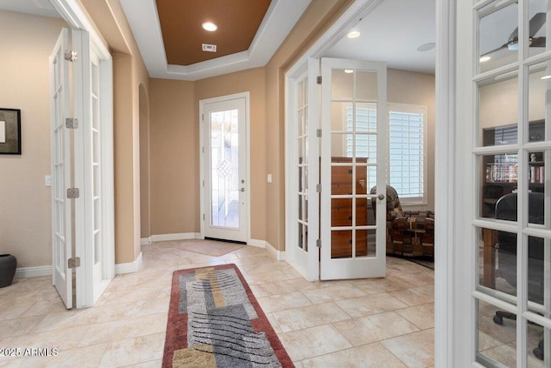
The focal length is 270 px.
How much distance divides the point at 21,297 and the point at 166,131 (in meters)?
2.95

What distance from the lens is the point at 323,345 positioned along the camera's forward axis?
5.88 ft

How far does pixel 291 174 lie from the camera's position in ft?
11.3

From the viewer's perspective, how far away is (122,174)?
307 cm

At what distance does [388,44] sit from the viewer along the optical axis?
3.74 meters

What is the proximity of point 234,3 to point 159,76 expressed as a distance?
231cm

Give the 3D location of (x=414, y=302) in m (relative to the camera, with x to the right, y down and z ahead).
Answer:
(1.23, 1.04, 2.43)

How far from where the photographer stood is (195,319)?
2.11 metres

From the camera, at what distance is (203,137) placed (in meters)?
4.78

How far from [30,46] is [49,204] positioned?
1.71m

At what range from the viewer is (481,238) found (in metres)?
1.23

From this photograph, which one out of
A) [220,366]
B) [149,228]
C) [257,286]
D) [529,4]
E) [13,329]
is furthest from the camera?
[149,228]

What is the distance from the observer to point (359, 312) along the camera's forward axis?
2.23m

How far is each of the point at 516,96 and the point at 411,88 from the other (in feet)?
13.6

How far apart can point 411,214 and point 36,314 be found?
14.3 ft

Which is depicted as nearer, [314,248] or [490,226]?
[490,226]

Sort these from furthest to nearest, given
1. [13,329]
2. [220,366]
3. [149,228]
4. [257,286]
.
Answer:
1. [149,228]
2. [257,286]
3. [13,329]
4. [220,366]

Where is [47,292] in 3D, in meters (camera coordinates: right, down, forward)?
(-2.18, 1.04, 2.61)

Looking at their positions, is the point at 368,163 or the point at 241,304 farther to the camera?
the point at 368,163

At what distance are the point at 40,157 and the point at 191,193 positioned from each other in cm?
221

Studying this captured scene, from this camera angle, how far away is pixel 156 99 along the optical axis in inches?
182

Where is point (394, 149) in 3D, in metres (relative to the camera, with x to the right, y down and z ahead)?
(2.06, -0.60, 4.73)
